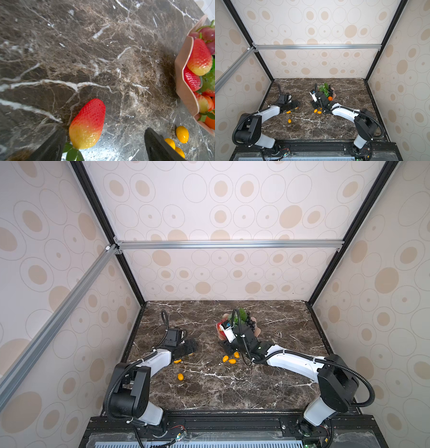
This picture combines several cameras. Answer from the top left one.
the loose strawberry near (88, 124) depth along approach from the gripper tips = 1.5cm
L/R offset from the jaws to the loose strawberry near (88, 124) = 1.9cm to the left
